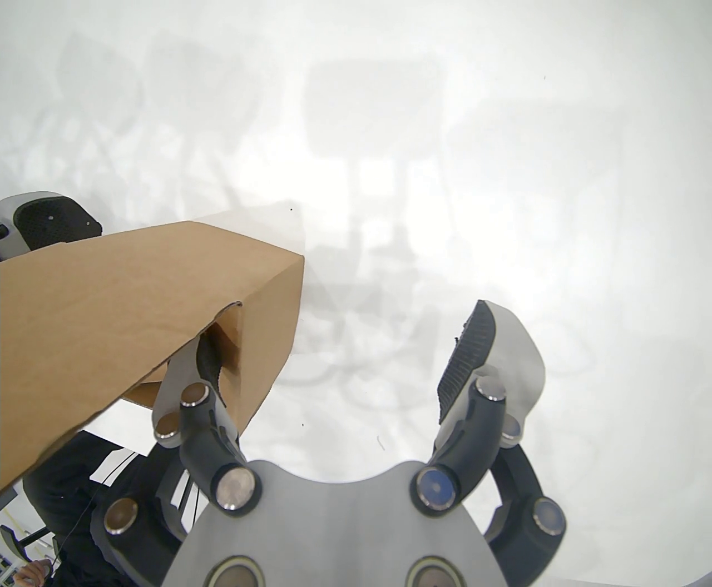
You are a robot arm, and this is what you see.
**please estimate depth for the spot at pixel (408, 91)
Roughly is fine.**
~5 inches

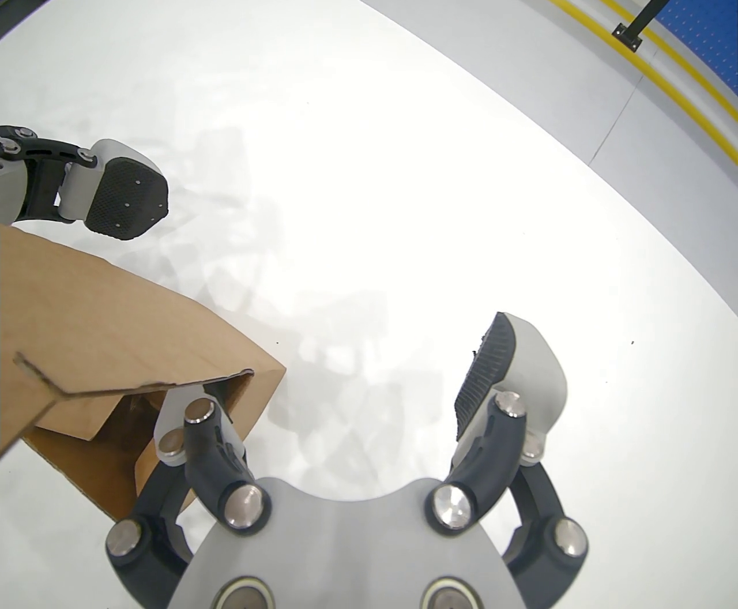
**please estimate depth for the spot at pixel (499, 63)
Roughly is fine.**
~40 inches

